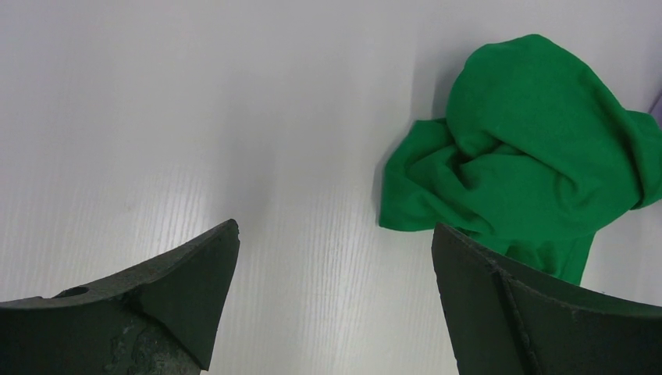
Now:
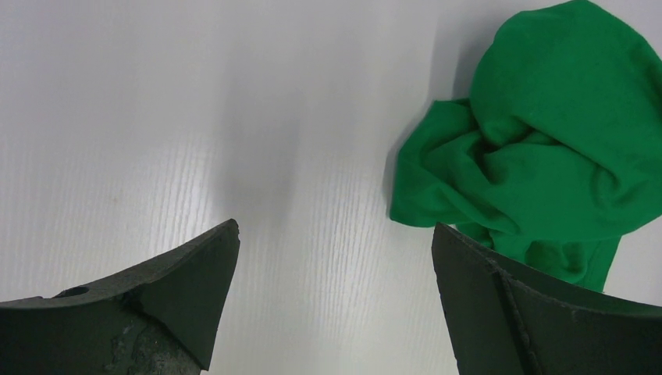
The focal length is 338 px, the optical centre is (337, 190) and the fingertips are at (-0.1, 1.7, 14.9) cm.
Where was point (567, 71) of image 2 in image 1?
[526, 92]
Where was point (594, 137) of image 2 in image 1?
[553, 148]
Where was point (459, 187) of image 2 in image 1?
[439, 194]
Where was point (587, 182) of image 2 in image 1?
[550, 187]
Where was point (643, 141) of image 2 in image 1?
[595, 151]
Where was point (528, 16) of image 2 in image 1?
[492, 48]
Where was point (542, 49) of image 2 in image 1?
[504, 74]
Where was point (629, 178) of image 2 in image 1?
[586, 184]
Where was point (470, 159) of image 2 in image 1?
[448, 169]
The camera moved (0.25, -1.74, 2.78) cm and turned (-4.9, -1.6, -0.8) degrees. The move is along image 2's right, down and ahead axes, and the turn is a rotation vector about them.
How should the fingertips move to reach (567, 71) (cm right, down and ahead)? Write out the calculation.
Match in image 1: (526, 92)
Lens distortion: small
Corrected for the turn = (526, 92) rotated by (4.9, 1.6, 0.8) degrees = (546, 61)
Parallax in x = 546 - 567 = -21 px
Pixels from centre = 546 - 337 = 209 px
Depth = (focal length * move right - pixels from centre * move ahead) / parallax = (338 * 0.25 - 209 * 2.78) / (-21) = (84.5 - 581.02) / (-21) = -496.52 / (-21) = 23.6 cm
Right of the camera: about 16.3 cm
Down from the camera: about -8.4 cm
From the fingertips = (right, down, depth) - fingertips = (16.3, -8.4, 23.6) - (-0.1, 1.7, 14.9) = (16.4, -10.1, 8.7) cm
Between the fingers? no
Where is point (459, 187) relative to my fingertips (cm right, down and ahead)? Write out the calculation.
Match in image 1: (439, 194)
Lens distortion: small
Corrected for the turn = (439, 194) rotated by (4.9, 1.6, 0.8) degrees = (450, 166)
Parallax in y = 166 - 187 = -21 px
Pixels from centre = 166 - 190 = -24 px
Depth = (focal length * move down - pixels from centre * move ahead) / parallax = (338 * (-1.74) - (-24) * 2.78) / (-21) = (-588.12 - (-66.72)) / (-21) = -521.4 / (-21) = 24.8 cm
Right of the camera = (x - centre x) * depth / focal length = (459 - 337) * 24.8 / 338 = 9.0 cm
Down from the camera = (y - centre y) * depth / focal length = (187 - 190) * 24.8 / 338 = -0.2 cm
From the fingertips = (right, down, depth) - fingertips = (9.0, -0.2, 24.8) - (-0.1, 1.7, 14.9) = (9.1, -1.9, 9.9) cm
Between the fingers? no
